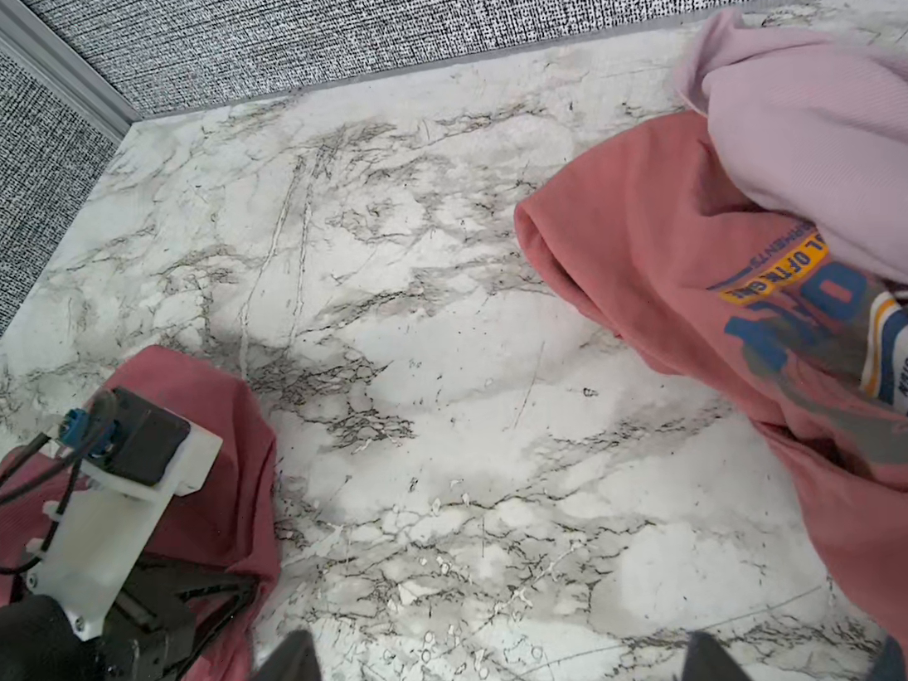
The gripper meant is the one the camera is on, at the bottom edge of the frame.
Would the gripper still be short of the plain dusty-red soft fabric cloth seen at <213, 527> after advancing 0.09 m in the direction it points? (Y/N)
Y

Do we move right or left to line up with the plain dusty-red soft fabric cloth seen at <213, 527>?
Left

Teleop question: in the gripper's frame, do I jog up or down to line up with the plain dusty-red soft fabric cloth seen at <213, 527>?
Down

